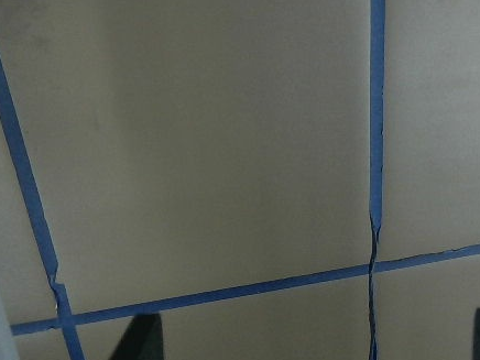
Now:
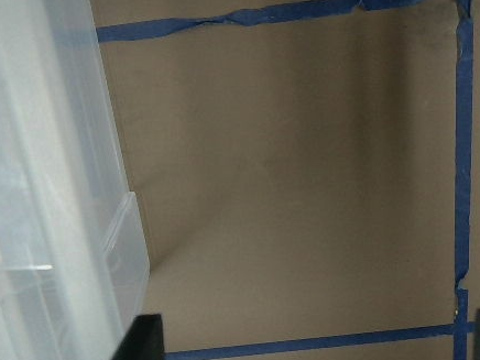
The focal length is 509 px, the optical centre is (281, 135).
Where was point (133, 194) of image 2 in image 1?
out of view
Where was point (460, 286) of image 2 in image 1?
[55, 282]
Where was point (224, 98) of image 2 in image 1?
out of view
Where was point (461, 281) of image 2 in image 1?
[55, 276]
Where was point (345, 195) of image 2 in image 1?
out of view
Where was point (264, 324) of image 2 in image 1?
out of view
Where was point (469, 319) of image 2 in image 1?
[75, 312]
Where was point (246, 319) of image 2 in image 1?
out of view
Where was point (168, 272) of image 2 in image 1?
out of view
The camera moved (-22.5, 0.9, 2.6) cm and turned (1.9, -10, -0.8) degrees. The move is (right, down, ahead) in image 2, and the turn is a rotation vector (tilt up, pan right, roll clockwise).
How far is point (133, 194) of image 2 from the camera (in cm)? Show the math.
Match in image 1: out of view, so can't triangulate
Depth ~ 32.8 cm
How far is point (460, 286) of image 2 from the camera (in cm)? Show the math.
Match in image 1: (55, 282)
Lens distortion: small
Without the rotation = (55, 282) rotated by (-1.9, 10, 0.8) degrees = (151, 289)
Disparity in x = 151 - 460 = -309 px
Pixels from centre = 151 - 281 = -130 px
Depth = (focal length * move right - pixels from centre * move ahead) / disparity = (509 * (-22.5) - (-130) * 2.6) / (-309) = (-11452.5 - (-338)) / (-309) = -11114.5 / (-309) = 36.0 cm
